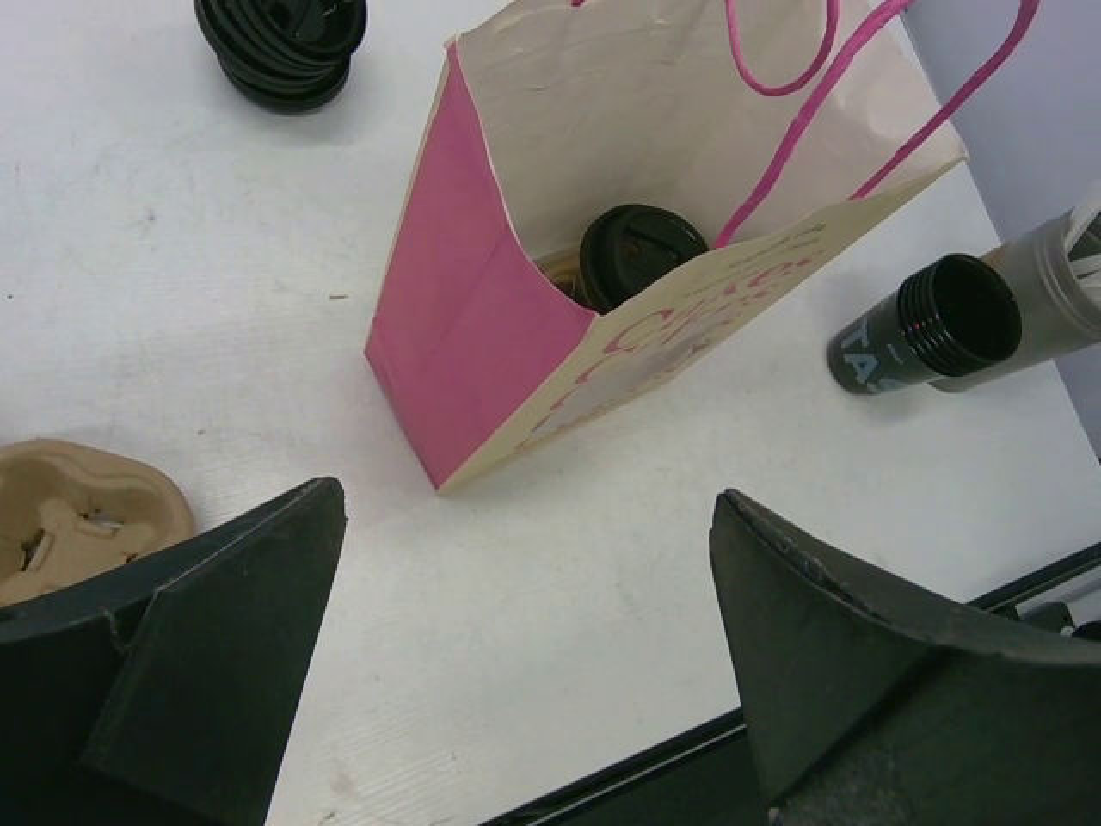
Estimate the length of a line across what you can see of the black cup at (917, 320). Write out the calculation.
Actual span ≈ 7.5 cm
Edge pixels: (903, 285), (940, 377)
Apparent span = √((940 - 903)² + (377 - 285)²) = 99 px
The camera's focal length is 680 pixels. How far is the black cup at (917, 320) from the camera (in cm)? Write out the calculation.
Depth = focal length × actual span / apparent span = 680 × 7.5 / 99 = 51.5 cm
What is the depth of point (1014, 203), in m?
0.769
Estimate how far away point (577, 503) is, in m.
0.477
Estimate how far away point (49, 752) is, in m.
0.064
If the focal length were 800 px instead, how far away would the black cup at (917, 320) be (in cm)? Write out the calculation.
Depth = focal length × actual span / apparent span = 800 × 7.5 / 99 = 60.6 cm
